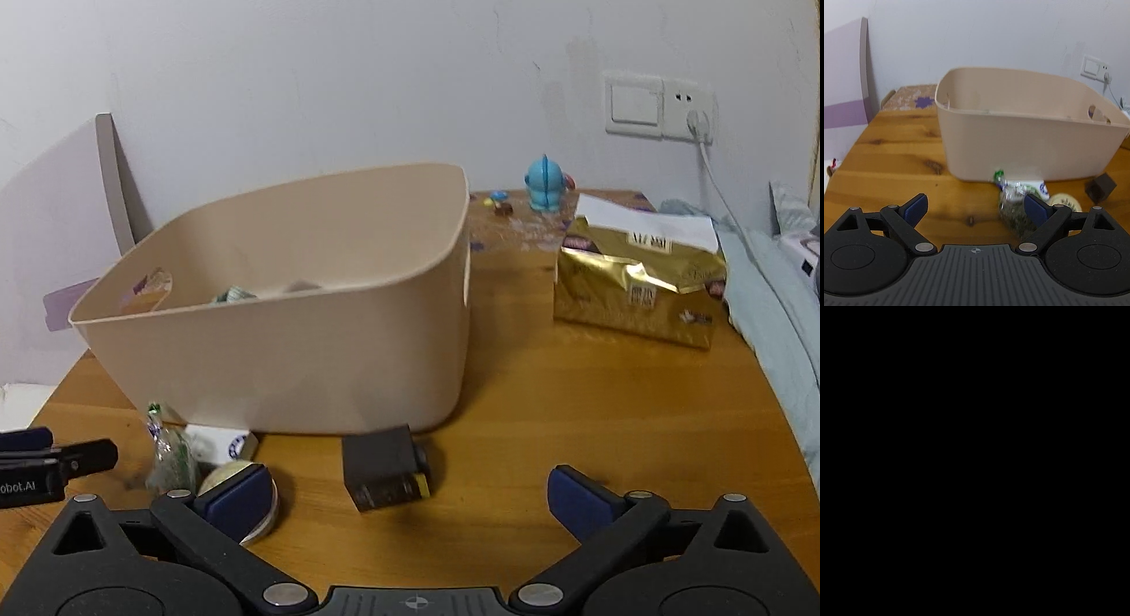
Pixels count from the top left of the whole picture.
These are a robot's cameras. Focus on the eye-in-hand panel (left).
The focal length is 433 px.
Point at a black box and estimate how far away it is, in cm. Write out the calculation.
Position in the image: (388, 471)
Opposite edges: (342, 477), (426, 459)
Apparent size = sqrt((426 - 342)**2 + (477 - 459)**2) = 86 px
True size ~ 4.5 cm
Depth = focal length * true size / apparent size = 433 * 4.5 / 86 = 22.7 cm
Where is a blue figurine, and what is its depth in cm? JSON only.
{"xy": [544, 185], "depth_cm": 47.8}
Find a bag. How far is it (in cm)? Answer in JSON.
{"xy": [171, 454], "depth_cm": 23.8}
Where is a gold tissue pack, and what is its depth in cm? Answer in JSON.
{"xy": [634, 286], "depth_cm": 27.7}
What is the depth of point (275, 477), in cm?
26.5
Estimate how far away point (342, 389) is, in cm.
23.6
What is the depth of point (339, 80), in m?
0.495
